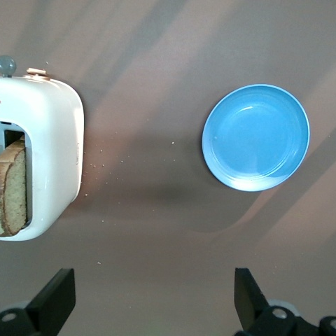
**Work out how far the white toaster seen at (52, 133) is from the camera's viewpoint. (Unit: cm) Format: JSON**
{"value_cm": 35.2}

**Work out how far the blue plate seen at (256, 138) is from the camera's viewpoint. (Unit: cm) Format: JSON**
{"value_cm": 51.5}

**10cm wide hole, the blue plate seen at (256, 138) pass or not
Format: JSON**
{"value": false}

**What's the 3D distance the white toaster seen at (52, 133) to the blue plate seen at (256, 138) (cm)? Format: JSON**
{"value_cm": 35.6}

